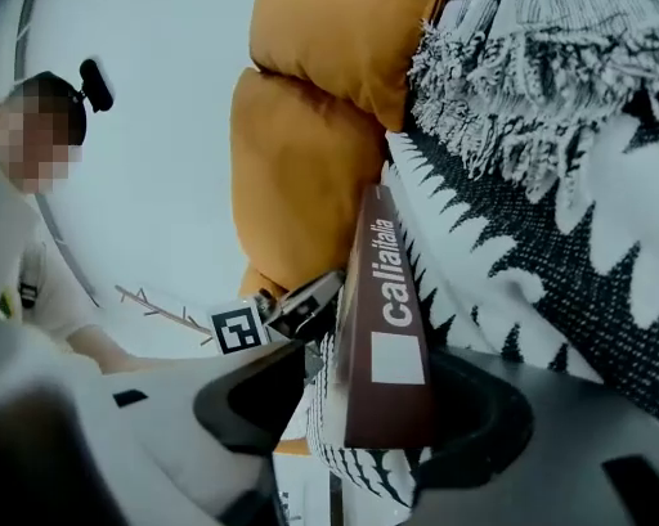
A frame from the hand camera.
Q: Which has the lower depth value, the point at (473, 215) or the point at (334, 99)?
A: point at (473, 215)
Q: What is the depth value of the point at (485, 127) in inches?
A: 2.3
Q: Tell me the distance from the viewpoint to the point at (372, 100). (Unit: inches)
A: 5.7
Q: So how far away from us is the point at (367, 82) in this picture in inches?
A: 5.1
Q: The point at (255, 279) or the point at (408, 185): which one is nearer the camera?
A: point at (408, 185)
